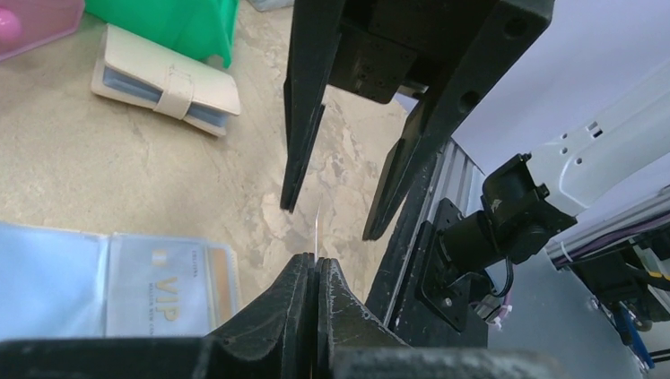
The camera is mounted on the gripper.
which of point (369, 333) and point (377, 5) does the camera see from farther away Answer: Point (377, 5).
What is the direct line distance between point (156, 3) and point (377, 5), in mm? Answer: 233 millimeters.
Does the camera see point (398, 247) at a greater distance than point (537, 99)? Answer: No.
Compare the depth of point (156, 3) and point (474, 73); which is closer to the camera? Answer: Point (474, 73).
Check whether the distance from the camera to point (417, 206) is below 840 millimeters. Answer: Yes.
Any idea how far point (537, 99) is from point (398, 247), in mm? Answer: 388 millimeters.
